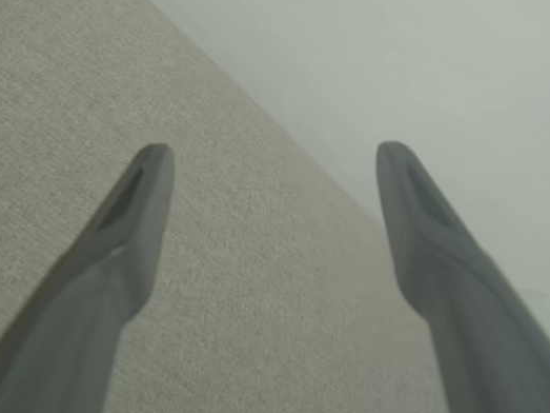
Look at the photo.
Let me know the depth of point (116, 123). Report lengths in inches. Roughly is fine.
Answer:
Approximately 12 inches
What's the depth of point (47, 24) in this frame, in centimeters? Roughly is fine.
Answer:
Approximately 30 centimeters
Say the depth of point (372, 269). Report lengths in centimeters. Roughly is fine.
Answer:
Approximately 47 centimeters
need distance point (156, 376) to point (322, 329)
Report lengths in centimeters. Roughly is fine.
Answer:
Approximately 14 centimeters
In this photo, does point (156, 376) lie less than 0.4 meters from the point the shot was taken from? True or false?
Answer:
True
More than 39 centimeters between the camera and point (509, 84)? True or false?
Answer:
True
